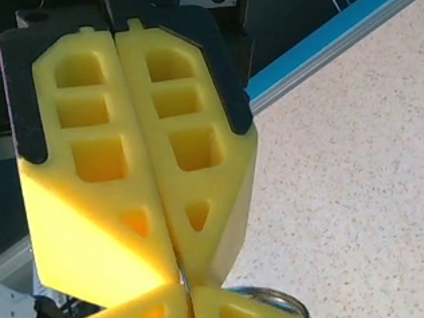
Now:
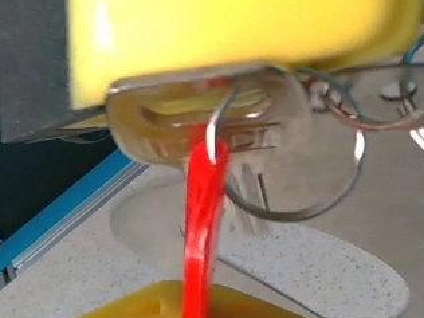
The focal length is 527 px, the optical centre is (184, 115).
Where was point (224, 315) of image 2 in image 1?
on the gripper
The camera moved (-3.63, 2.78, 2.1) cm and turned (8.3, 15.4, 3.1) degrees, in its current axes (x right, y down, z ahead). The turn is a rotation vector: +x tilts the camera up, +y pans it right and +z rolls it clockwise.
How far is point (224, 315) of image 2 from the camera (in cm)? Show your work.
In image 1: it moves with the camera, so can't triangulate
Depth by eye ≈ 7.7 cm
